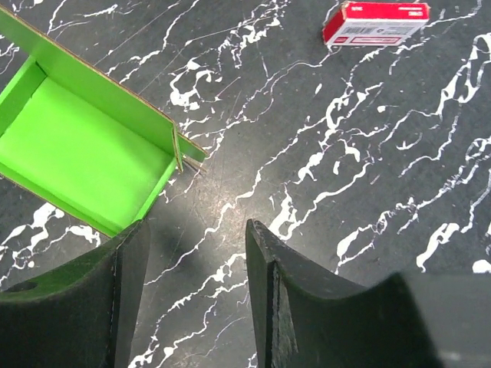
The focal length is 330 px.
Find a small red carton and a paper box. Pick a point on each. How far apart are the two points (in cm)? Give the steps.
Small red carton: at (367, 23), depth ~ 25.6 cm
Paper box: at (70, 137), depth ~ 25.4 cm
Offset in the image plane ~ 24.5 cm
Depth offset = 25.6 - 25.4 = 0.2 cm
Total distance = sqrt(offset in the image plane**2 + depth offset**2) = sqrt(24.5**2 + 0.2**2) = 24.5 cm
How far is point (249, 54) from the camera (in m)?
0.278
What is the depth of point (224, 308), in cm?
26.2
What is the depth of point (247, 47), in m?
0.278
